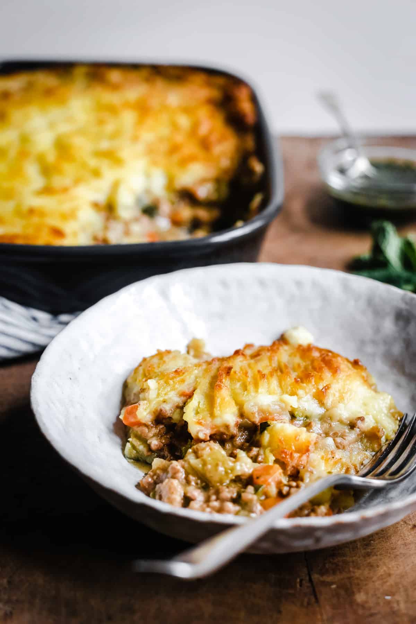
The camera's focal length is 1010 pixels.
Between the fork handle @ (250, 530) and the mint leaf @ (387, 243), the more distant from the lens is the mint leaf.
